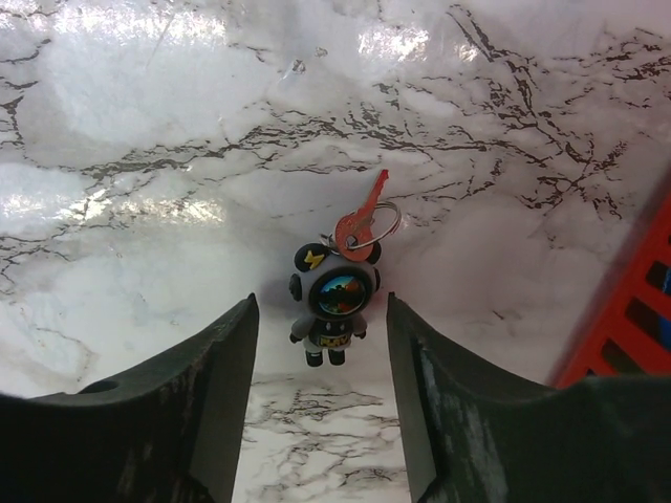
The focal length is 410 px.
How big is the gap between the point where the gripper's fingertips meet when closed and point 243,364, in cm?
3.7

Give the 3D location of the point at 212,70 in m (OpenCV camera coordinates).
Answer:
(-0.038, -0.055, 0.124)

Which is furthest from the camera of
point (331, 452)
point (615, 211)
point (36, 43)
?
point (331, 452)

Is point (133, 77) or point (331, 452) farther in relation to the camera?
point (331, 452)

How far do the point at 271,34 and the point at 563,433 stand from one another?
123 mm

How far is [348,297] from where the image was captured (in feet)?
0.45

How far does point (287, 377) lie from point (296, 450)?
45 millimetres

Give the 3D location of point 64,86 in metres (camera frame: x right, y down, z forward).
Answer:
(-0.083, -0.051, 0.123)

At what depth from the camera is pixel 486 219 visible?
15.0 cm

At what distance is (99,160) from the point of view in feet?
0.44

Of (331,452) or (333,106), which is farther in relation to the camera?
(331,452)

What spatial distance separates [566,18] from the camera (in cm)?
12.4

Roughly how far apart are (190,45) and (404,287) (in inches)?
4.31

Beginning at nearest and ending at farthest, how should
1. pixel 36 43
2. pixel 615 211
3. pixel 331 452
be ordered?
pixel 36 43, pixel 615 211, pixel 331 452

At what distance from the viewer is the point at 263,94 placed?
0.418 feet

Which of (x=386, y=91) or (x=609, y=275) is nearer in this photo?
(x=386, y=91)

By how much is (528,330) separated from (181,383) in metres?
0.15

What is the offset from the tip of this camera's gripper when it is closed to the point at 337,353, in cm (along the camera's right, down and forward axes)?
(0.6, 1.9, 1.2)

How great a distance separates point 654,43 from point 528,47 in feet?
0.13

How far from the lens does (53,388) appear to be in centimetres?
17.1

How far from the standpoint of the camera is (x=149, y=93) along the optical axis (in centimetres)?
12.5

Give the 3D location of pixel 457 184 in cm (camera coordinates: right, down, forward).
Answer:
(4.2, -2.4, 14.4)

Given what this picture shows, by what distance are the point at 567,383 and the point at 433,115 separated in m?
0.12

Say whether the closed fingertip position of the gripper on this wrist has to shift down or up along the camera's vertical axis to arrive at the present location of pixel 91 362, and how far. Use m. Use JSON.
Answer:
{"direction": "down", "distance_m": 0.025}

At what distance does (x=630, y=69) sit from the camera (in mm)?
131

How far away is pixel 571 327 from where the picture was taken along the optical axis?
17.4 cm

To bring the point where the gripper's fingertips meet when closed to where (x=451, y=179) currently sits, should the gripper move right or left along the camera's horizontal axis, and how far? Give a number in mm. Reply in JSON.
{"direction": "right", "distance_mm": 45}
